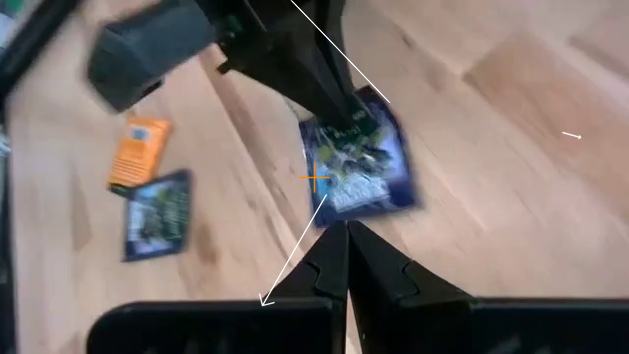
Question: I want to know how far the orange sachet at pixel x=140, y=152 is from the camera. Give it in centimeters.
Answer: ~28.6 cm

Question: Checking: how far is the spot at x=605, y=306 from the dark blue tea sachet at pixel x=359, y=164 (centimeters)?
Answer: ~15.6 cm

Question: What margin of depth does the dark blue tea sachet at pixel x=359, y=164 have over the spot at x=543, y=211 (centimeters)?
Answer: ~4.6 cm

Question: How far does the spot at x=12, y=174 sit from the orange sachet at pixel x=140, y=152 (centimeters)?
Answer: ~27.2 cm

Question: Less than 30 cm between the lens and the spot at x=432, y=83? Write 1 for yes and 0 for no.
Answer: 1

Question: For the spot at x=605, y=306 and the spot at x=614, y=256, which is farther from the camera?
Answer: The spot at x=614, y=256

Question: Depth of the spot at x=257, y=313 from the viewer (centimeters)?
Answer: ~3.4 cm

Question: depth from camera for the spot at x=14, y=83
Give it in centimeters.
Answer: ~47.8 cm

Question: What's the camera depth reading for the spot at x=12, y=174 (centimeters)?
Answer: ~41.2 cm

